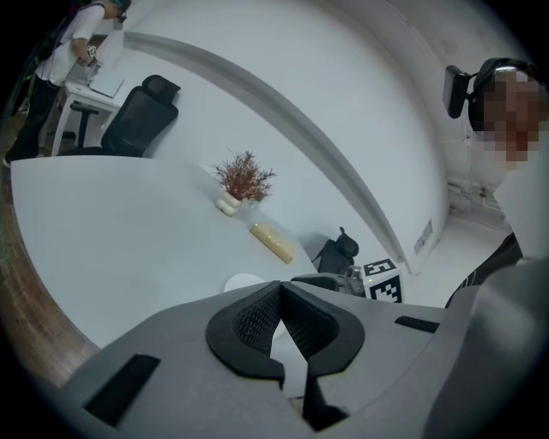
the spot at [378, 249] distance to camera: 138.2 cm.
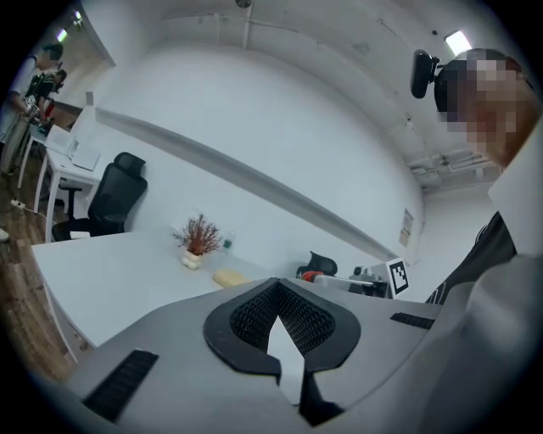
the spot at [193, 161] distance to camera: 95.4 cm.
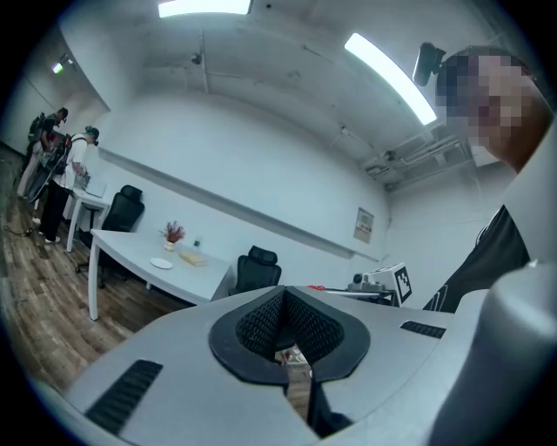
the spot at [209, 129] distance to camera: 144.9 cm.
